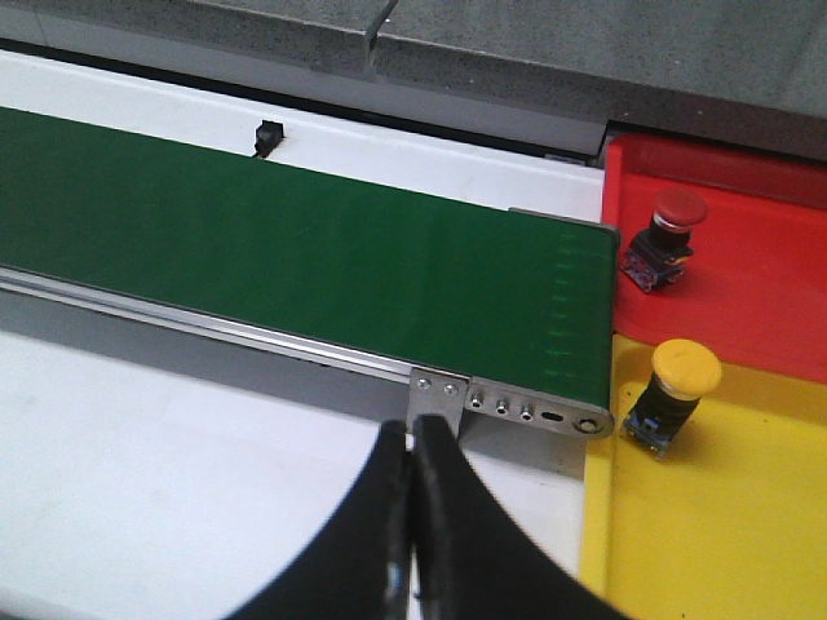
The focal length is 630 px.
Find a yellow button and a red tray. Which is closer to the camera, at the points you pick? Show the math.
Yellow button: at (688, 368), depth ≈ 35.5 cm
Red tray: at (751, 296), depth ≈ 49.9 cm
Compare the depths: 35.5 < 49.9
Closer: yellow button
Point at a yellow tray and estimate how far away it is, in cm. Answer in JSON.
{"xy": [707, 532], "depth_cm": 36.9}
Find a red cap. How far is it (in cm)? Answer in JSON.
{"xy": [679, 206], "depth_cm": 44.9}
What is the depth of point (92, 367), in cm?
42.9
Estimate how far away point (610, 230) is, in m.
0.44
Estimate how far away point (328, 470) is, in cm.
38.8
